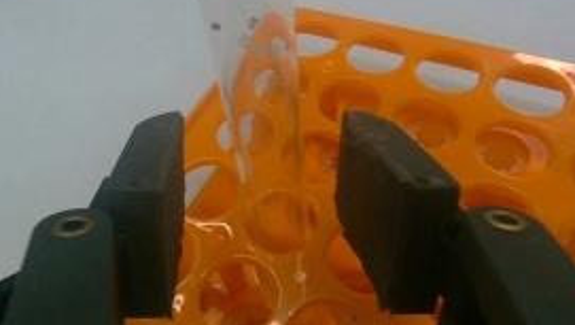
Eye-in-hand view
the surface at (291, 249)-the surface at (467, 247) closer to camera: the surface at (467, 247)
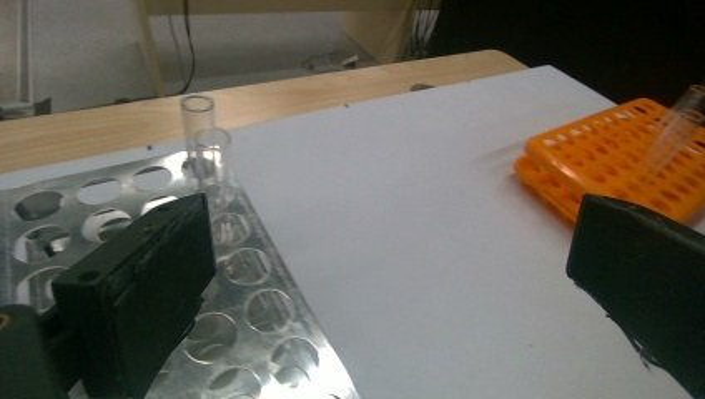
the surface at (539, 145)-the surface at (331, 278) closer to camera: the surface at (331, 278)
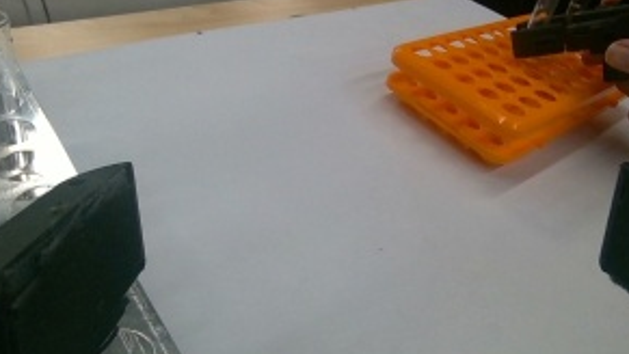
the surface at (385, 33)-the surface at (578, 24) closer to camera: the surface at (578, 24)
